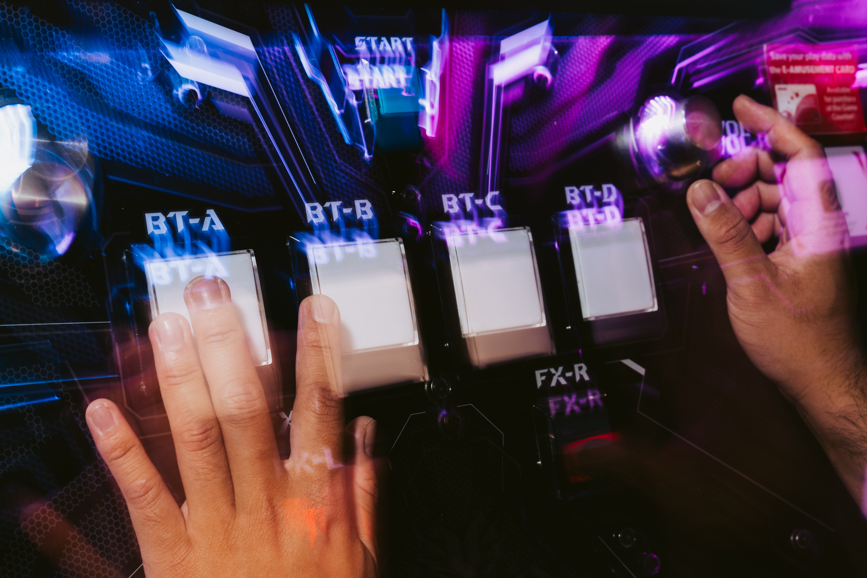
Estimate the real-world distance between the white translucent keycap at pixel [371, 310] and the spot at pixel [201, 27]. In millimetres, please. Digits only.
137
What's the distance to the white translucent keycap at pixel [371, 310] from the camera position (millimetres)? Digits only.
234
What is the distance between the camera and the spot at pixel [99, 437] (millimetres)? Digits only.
210
